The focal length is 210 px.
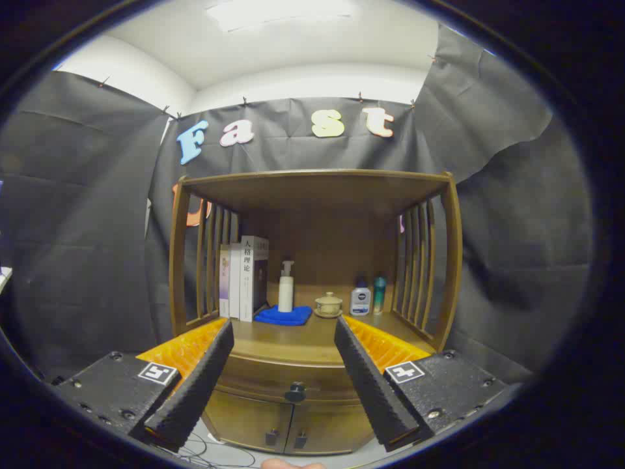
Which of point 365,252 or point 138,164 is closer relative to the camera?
point 365,252

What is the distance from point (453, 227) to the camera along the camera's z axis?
13.16 inches

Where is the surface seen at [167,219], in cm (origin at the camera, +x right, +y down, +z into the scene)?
(-80.2, -10.3, 96.7)

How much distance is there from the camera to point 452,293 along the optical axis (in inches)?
12.23

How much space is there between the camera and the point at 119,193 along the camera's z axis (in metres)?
0.709

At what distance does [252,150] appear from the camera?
1.086m

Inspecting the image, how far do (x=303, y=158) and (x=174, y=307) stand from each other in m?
1.013

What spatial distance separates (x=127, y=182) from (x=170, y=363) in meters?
1.223

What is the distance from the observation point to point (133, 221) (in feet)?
2.633

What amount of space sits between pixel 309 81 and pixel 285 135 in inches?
34.93

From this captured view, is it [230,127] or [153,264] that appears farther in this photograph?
[230,127]

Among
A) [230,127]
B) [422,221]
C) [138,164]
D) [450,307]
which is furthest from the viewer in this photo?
[230,127]

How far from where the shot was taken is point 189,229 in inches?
38.49

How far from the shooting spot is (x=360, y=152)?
1068 millimetres

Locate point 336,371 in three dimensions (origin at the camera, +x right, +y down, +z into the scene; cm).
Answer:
(5.2, 27.4, 29.0)

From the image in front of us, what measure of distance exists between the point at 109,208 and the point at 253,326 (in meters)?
0.958

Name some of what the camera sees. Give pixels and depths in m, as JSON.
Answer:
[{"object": "countertop", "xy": [280, 342], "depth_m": 0.396}, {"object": "small lidded cup", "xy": [328, 304], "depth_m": 0.575}, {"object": "pump bottle", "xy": [286, 286], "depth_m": 0.622}, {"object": "blue cloth", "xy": [283, 316], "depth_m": 0.529}, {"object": "wooden cabinet", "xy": [312, 260], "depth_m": 0.675}]

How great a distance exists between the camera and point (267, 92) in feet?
4.334
